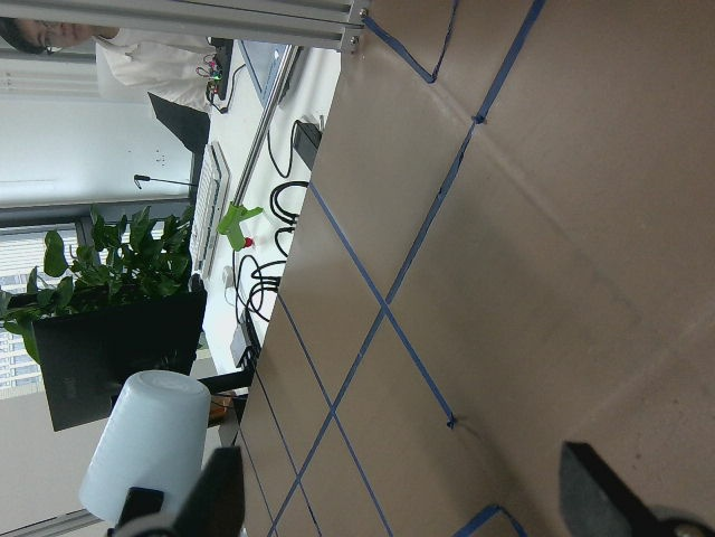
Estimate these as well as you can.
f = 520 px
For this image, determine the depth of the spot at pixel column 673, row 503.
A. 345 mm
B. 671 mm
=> A.
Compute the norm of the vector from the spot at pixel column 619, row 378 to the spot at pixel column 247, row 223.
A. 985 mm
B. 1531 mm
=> A.
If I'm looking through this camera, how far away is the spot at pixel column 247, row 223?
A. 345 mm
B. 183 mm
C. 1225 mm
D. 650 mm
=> C.
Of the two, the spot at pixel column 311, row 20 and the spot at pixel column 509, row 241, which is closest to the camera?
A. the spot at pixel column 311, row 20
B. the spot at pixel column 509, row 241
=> B.
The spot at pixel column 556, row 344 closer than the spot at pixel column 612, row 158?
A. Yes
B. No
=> B.
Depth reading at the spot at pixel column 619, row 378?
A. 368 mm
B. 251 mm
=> A.
